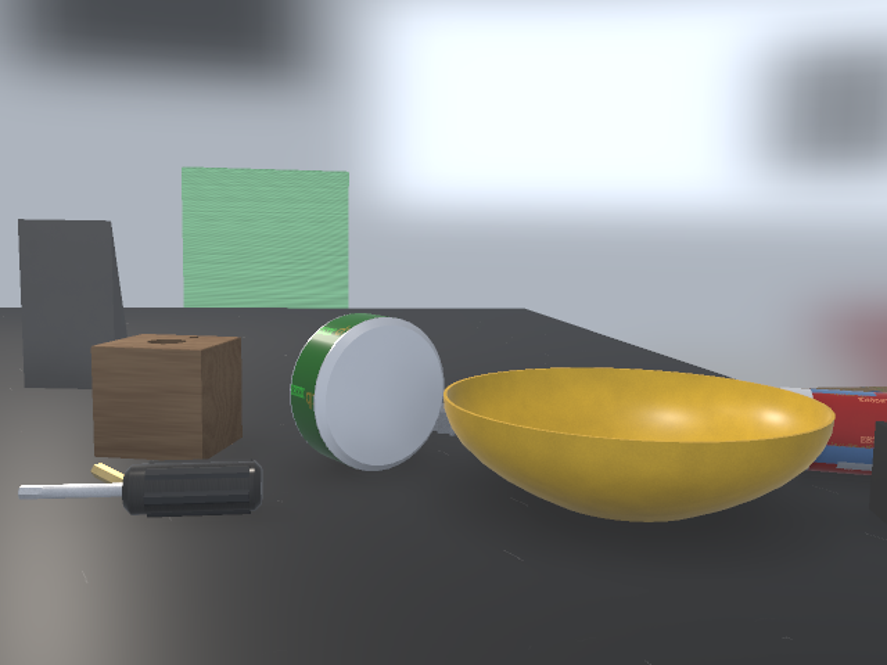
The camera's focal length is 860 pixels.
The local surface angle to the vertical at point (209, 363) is 0 deg.
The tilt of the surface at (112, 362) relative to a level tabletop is 90 deg.
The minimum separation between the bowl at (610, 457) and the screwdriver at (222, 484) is 91 millimetres.
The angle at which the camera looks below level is 7 deg.
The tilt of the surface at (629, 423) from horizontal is 40 deg.
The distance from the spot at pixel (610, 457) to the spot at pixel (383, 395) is 157 millimetres.
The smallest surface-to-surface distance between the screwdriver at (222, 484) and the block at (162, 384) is 76 millimetres.
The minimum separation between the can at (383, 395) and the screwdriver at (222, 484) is 47 millimetres.
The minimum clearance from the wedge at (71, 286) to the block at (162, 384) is 162 millimetres.
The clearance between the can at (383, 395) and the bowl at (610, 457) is 17 millimetres.
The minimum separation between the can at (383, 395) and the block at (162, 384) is 53 millimetres.
